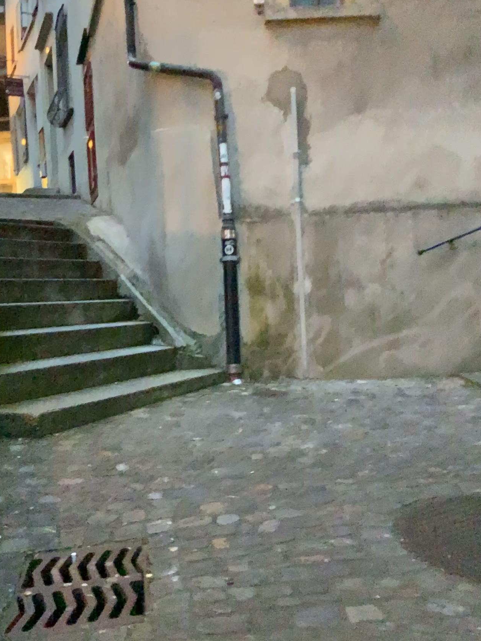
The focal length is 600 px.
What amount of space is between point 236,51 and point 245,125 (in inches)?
24.0

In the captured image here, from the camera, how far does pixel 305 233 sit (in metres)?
4.68

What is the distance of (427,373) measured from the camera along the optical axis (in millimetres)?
4495

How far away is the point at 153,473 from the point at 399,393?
1871mm

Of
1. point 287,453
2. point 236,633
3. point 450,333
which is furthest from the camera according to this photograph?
point 450,333

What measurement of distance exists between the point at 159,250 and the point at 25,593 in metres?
3.44

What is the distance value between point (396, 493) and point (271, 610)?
0.90 meters

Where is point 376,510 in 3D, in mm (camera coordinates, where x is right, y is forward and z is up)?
(480, 2131, -670)

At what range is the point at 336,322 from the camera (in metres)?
4.64

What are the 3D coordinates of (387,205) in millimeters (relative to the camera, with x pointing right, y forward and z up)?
(1160, 4691, 907)

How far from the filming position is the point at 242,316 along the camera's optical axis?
4.66 m

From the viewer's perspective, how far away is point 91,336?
429 cm

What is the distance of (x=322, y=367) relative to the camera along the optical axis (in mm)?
4609

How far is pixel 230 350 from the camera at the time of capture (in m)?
4.63

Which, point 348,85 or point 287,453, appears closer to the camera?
point 287,453

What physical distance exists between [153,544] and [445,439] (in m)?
1.58

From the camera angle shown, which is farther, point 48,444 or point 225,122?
point 225,122

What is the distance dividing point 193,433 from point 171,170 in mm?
2450

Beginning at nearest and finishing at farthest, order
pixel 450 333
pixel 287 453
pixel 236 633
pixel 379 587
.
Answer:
pixel 236 633 → pixel 379 587 → pixel 287 453 → pixel 450 333

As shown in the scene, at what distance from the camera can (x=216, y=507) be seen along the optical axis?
225 cm

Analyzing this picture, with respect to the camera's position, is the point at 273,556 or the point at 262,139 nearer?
the point at 273,556

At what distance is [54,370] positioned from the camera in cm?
369

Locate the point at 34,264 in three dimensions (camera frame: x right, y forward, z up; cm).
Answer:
(-172, 498, 46)
